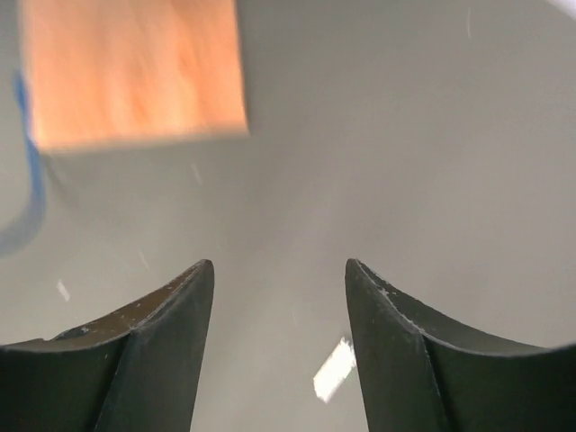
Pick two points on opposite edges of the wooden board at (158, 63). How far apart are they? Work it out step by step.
Real size ≈ 22.9 cm
Edges: (26, 76), (238, 56)
Apparent size = √((238 - 26)² + (76 - 56)²) = 213 px
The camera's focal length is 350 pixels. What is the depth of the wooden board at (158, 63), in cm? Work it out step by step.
Distance = focal length · real size / apparent size = 350 · 22.9 / 213 = 37.6 cm
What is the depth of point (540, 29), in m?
0.395
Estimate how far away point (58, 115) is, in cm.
36.8
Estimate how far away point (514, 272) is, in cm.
38.0
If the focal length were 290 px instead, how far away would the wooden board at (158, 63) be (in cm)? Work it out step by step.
Distance = focal length · real size / apparent size = 290 · 22.9 / 213 = 31.2 cm
